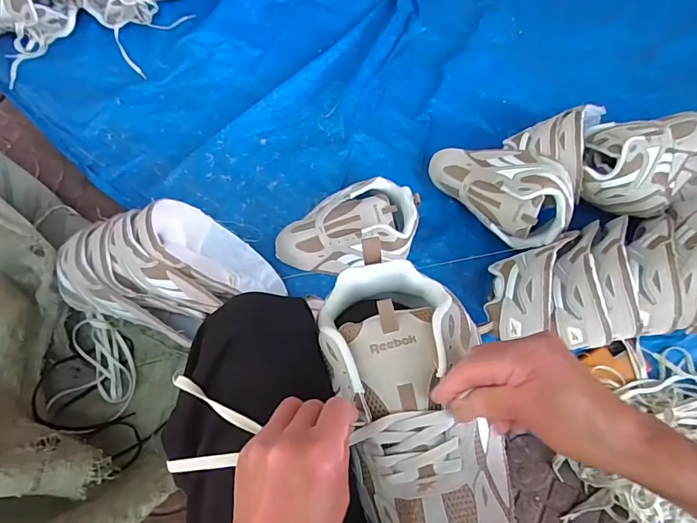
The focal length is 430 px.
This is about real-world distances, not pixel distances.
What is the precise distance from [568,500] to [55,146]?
105.3cm

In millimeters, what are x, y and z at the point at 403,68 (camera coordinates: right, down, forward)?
(116, -411, 926)

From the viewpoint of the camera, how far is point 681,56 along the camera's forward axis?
951 mm

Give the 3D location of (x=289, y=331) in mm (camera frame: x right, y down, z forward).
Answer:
(-47, 56, 344)

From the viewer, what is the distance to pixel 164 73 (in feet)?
2.847

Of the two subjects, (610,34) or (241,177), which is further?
(610,34)

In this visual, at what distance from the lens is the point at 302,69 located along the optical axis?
2.930 feet

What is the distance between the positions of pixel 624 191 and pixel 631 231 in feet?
0.304

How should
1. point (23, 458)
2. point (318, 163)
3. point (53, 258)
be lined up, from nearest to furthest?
1. point (23, 458)
2. point (53, 258)
3. point (318, 163)

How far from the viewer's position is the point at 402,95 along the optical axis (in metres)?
0.900

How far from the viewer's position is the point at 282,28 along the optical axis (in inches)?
37.15

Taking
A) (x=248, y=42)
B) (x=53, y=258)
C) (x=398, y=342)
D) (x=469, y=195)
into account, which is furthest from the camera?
(x=248, y=42)

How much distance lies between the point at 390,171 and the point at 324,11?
424 millimetres

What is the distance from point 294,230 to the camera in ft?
2.447

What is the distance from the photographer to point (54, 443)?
500 mm

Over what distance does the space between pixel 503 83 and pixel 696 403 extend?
678 mm

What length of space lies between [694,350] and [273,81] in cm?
90.7

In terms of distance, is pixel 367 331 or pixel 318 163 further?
pixel 318 163

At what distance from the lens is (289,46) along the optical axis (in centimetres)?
92.7

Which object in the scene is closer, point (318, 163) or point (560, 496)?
point (560, 496)

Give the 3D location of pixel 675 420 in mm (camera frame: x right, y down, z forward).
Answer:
(490, 238, 659)

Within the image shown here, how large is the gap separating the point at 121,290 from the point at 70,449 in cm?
19.8

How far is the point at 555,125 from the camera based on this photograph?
717 millimetres
